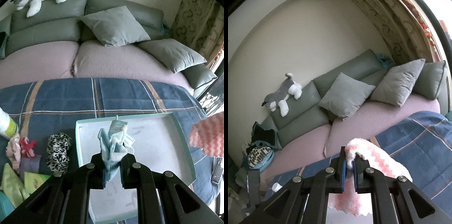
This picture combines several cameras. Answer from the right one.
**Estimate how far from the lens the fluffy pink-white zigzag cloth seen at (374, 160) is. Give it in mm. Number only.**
109

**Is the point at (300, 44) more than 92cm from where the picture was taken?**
Yes.

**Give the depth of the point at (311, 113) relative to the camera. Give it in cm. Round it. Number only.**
113

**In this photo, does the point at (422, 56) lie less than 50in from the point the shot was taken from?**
Yes.

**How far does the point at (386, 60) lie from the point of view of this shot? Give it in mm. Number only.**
1119

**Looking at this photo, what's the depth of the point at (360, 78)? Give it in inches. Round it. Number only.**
42

